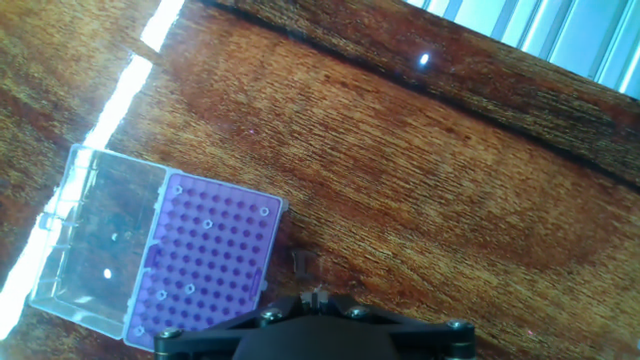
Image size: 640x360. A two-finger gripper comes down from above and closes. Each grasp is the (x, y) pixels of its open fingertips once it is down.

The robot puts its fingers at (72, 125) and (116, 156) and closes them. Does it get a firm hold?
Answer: No

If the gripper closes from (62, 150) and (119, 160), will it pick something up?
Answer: Yes

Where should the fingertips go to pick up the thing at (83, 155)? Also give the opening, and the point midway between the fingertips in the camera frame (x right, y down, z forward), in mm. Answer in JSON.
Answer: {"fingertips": [[58, 144], [102, 176]], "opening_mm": 45, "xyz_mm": [-192, -12, 360]}

